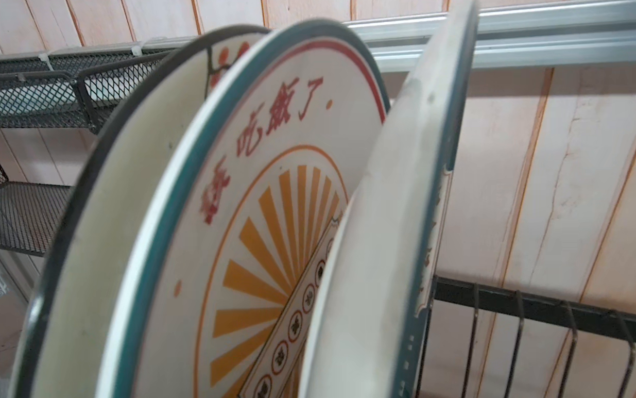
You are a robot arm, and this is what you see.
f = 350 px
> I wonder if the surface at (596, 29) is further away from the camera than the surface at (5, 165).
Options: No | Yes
No
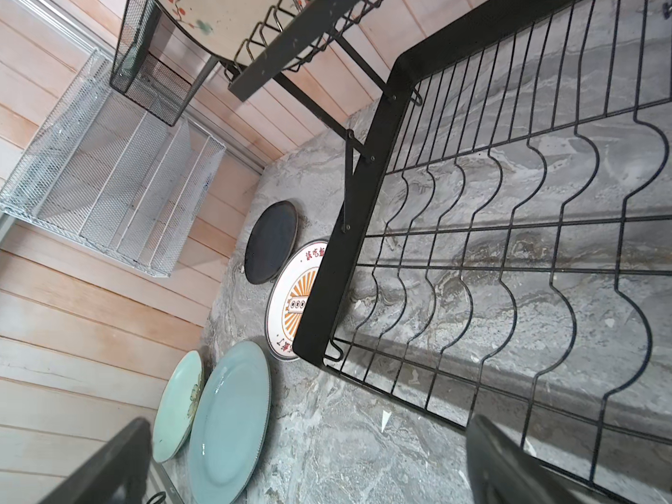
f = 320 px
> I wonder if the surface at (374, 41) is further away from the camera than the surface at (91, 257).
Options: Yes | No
No
